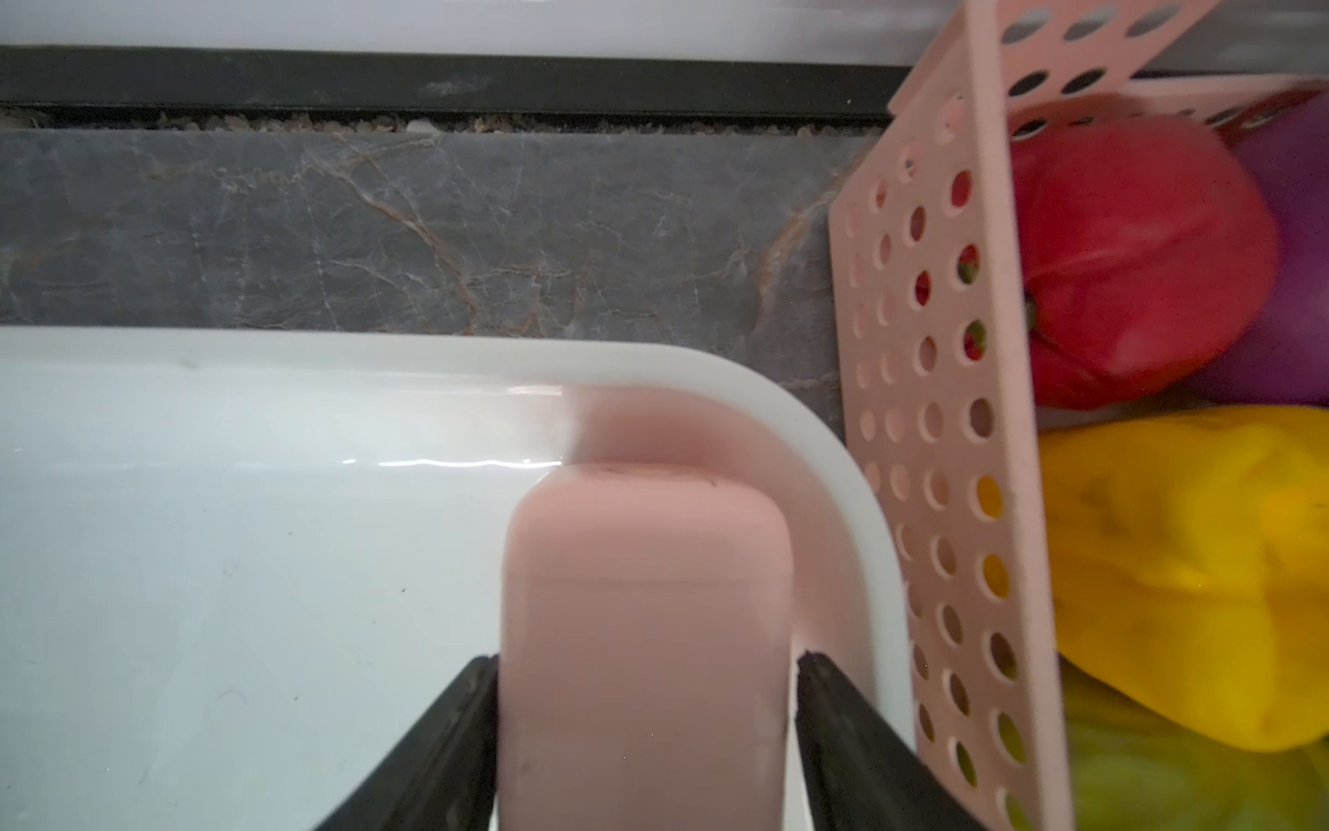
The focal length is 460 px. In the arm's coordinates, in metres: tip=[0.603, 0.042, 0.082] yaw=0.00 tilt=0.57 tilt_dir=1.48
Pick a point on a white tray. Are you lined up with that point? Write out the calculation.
White tray: pixel (260, 494)
Where the gripper would land: (653, 678)
Error right in the picture ≈ -0.123 m
Error up in the picture ≈ 0.030 m
Picture right, in the arm's axes = (cos(yaw), sin(yaw)) = (cos(0.00), sin(0.00)) = (1.000, 0.000)
Picture up, in the arm's axes = (-sin(yaw), cos(yaw)) = (0.000, 1.000)
Move = error right × picture right + error up × picture up = -0.123 × (1.000, 0.000) + 0.030 × (0.000, 1.000) = (-0.123, 0.030) m
New position = tip + move = (0.603, 0.042) + (-0.123, 0.030) = (0.480, 0.072) m
Distance to move = √((-0.123)² + 0.030²) = 0.127 m
Lined up (within 0.02 m)? 0.127 ≥ 0.02, so no
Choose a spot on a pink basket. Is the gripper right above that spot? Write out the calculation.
Pink basket: pixel (1026, 67)
Where the gripper would land: (653, 678)
Error right in the picture ≈ 0.088 m
Error up in the picture ≈ 0.129 m
Picture right, in the arm's axes = (cos(yaw), sin(yaw)) = (cos(0.00), sin(0.00)) = (1.000, 0.000)
Picture up, in the arm's axes = (-sin(yaw), cos(yaw)) = (0.000, 1.000)
Move = error right × picture right + error up × picture up = 0.088 × (1.000, 0.000) + 0.129 × (0.000, 1.000) = (0.088, 0.129) m
New position = tip + move = (0.603, 0.042) + (0.088, 0.129) = (0.691, 0.171) m
Distance to move = √(0.088² + 0.129²) = 0.156 m
Lined up (within 0.02 m)? 0.156 ≥ 0.02, so no
